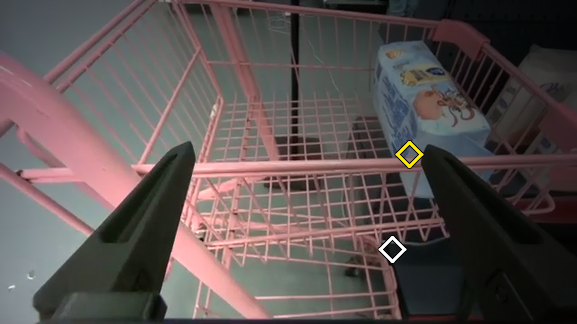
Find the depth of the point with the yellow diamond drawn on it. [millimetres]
approximately 342 millimeters
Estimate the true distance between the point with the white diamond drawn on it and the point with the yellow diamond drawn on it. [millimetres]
approximately 562 millimeters
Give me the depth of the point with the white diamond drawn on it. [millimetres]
approximately 826 millimeters
